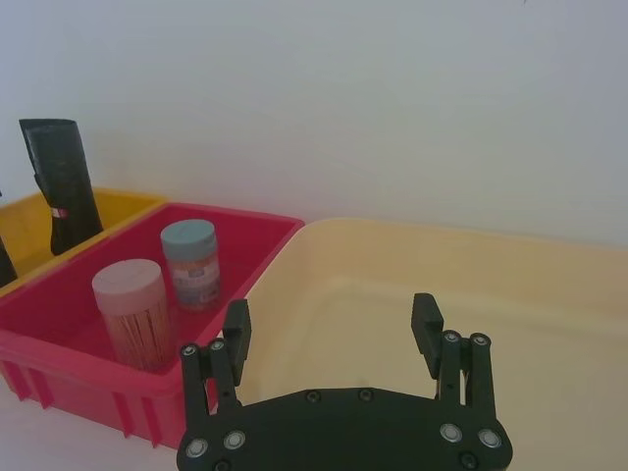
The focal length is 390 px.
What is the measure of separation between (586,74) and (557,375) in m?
0.248

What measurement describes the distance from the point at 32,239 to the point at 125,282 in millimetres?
279

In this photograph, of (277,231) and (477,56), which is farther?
(277,231)

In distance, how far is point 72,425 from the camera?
0.272 m

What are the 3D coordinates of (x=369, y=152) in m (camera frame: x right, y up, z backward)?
(0.056, 0.087, -0.403)

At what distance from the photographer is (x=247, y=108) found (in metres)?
0.422

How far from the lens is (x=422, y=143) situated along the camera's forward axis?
1.255 ft

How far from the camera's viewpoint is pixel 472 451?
9.9 cm

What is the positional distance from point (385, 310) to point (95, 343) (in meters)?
0.269

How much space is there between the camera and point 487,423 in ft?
0.348

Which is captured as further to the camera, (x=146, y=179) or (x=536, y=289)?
(x=146, y=179)

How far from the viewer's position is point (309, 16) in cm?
35.9

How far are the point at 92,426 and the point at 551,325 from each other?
1.296 feet

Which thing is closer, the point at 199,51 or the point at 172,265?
the point at 172,265

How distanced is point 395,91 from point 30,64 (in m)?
0.455

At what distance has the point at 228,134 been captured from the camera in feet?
1.455

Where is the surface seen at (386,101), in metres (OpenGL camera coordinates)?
(0.068, 0.131, -0.375)

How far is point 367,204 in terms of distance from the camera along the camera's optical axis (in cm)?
42.9

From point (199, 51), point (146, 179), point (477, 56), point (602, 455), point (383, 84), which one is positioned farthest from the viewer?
point (146, 179)

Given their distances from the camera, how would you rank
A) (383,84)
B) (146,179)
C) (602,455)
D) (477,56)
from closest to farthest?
(602,455)
(477,56)
(383,84)
(146,179)

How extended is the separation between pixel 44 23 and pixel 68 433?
1.474 feet

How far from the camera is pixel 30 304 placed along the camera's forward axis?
30.1cm

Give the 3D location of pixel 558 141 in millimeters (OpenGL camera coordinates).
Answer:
(219, 84, -344)
